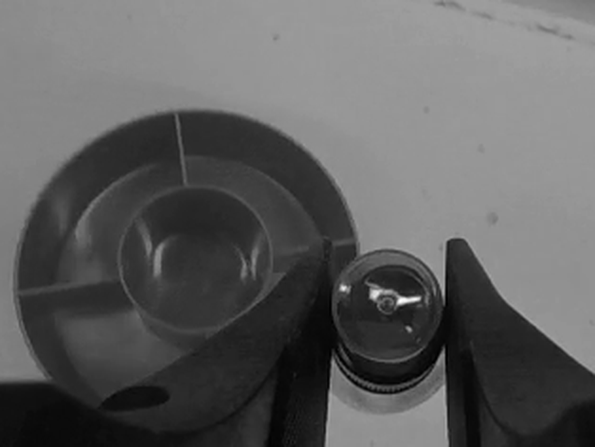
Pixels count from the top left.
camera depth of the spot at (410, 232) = 17.9 inches
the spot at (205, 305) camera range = 14.1 inches
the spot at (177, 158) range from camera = 14.3 inches
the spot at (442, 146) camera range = 18.5 inches
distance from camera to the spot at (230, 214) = 13.4 inches
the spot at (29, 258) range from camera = 13.4 inches
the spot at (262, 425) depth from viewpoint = 3.0 inches
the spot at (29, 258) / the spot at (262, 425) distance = 11.3 inches
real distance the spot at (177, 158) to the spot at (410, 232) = 6.3 inches
